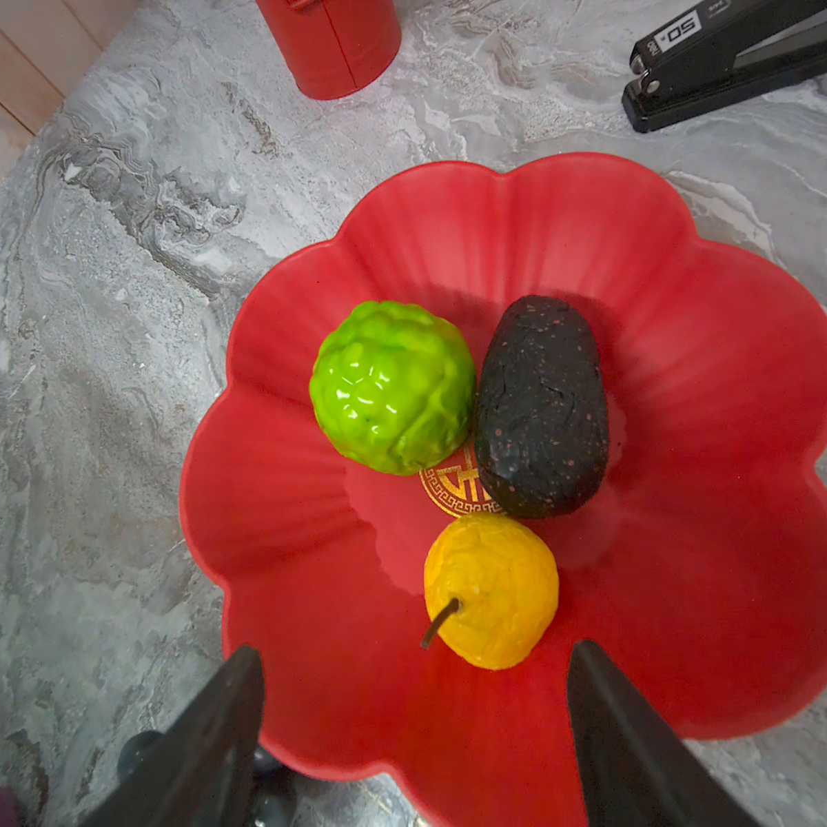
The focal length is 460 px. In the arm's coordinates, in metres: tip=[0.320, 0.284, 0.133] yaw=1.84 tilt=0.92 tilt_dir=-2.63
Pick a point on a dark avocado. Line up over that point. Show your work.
Dark avocado: pixel (542, 409)
Where the gripper would land: (471, 650)
Gap right in the picture ~ 0.032 m
Gap up in the picture ~ 0.074 m
Picture right, in the arm's axes = (cos(yaw), sin(yaw)) = (cos(1.84), sin(1.84)) = (-0.266, 0.964)
Picture up, in the arm's axes = (-sin(yaw), cos(yaw)) = (-0.964, -0.266)
Move = gap right * picture right + gap up * picture up = 0.032 * (-0.266, 0.964) + 0.074 * (-0.964, -0.266) = (-0.080, 0.011) m
Target = tip + move = (0.320, 0.284) + (-0.080, 0.011) = (0.240, 0.295) m
Length of the move = sqrt((-0.080)**2 + 0.011**2) = 0.081 m
Already lined up (within 0.02 m)? 0.081 >= 0.02, so no
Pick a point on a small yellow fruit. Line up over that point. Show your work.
Small yellow fruit: pixel (491, 586)
Where the gripper would land: (471, 650)
Gap right in the picture ~ 0.009 m
Gap up in the picture ~ 0.018 m
Picture right, in the arm's axes = (cos(yaw), sin(yaw)) = (cos(1.84), sin(1.84)) = (-0.266, 0.964)
Picture up, in the arm's axes = (-sin(yaw), cos(yaw)) = (-0.964, -0.266)
Move = gap right * picture right + gap up * picture up = 0.009 * (-0.266, 0.964) + 0.018 * (-0.964, -0.266) = (-0.020, 0.004) m
Target = tip + move = (0.320, 0.284) + (-0.020, 0.004) = (0.300, 0.288) m
Length of the move = sqrt((-0.020)**2 + 0.004**2) = 0.02040 m
Already lined up (within 0.02 m)? 0.02040 >= 0.02, so no
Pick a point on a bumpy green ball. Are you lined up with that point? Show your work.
Bumpy green ball: pixel (391, 386)
Where the gripper would land: (471, 650)
Gap right in the picture ~ -0.022 m
Gap up in the picture ~ 0.086 m
Picture right, in the arm's axes = (cos(yaw), sin(yaw)) = (cos(1.84), sin(1.84)) = (-0.266, 0.964)
Picture up, in the arm's axes = (-sin(yaw), cos(yaw)) = (-0.964, -0.266)
Move = gap right * picture right + gap up * picture up = -0.022 * (-0.266, 0.964) + 0.086 * (-0.964, -0.266) = (-0.077, -0.044) m
Target = tip + move = (0.320, 0.284) + (-0.077, -0.044) = (0.243, 0.240) m
Length of the move = sqrt((-0.077)**2 + (-0.044)**2) = 0.089 m
Lined up (within 0.02 m)? 0.089 >= 0.02, so no
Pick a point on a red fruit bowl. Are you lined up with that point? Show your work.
Red fruit bowl: pixel (710, 359)
Where the gripper would land: (471, 650)
Gap right in the picture ~ 0.098 m
Gap up in the picture ~ 0.097 m
Picture right, in the arm's axes = (cos(yaw), sin(yaw)) = (cos(1.84), sin(1.84)) = (-0.266, 0.964)
Picture up, in the arm's axes = (-sin(yaw), cos(yaw)) = (-0.964, -0.266)
Move = gap right * picture right + gap up * picture up = 0.098 * (-0.266, 0.964) + 0.097 * (-0.964, -0.266) = (-0.120, 0.069) m
Target = tip + move = (0.320, 0.284) + (-0.120, 0.069) = (0.200, 0.353) m
Length of the move = sqrt((-0.120)**2 + 0.069**2) = 0.138 m
Lined up (within 0.02 m)? 0.138 >= 0.02, so no
